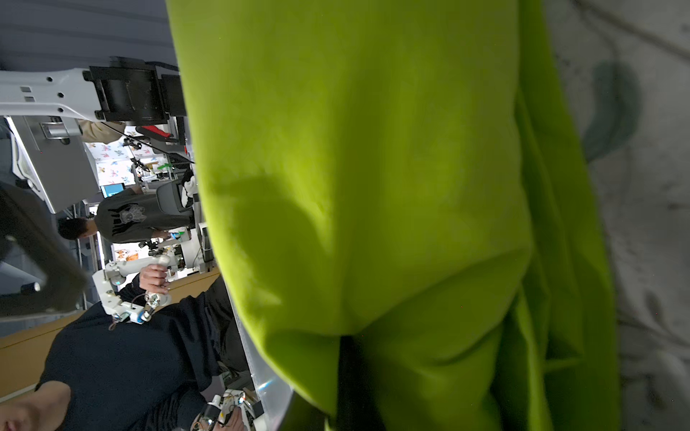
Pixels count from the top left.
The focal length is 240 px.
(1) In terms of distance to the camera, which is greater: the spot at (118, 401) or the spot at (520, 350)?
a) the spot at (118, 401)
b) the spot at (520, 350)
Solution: a
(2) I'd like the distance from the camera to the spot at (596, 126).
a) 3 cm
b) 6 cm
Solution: b
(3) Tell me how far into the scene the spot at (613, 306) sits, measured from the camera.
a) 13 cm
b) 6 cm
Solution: b
